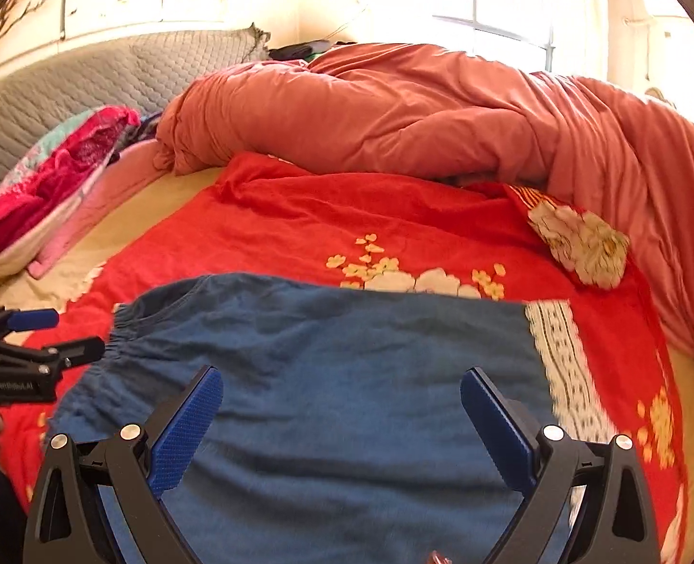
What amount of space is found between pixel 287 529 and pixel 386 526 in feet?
0.202

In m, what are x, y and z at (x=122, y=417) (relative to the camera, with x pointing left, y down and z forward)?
(0.185, 0.111, 0.171)

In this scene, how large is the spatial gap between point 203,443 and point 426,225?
14.96 inches

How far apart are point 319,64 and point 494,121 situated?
43.5 centimetres

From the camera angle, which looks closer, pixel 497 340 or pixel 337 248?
pixel 497 340

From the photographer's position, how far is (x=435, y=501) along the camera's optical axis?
0.466 feet

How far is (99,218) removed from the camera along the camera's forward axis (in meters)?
0.530

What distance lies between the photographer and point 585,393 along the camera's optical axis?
198 millimetres

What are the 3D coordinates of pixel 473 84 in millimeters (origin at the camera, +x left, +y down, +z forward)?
(-233, -363, 417)

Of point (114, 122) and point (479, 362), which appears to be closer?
point (479, 362)

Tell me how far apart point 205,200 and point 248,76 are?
0.307 metres

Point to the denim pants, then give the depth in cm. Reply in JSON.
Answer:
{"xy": [344, 404], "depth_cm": 20.9}

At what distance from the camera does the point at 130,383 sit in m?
0.198

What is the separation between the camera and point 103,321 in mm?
272

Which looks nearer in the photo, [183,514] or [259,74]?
[183,514]

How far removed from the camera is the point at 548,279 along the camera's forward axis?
31.7 centimetres

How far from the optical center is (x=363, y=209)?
436 millimetres

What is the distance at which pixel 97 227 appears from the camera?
19.84 inches

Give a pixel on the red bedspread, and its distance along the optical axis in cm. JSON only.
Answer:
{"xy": [344, 212], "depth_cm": 43.2}
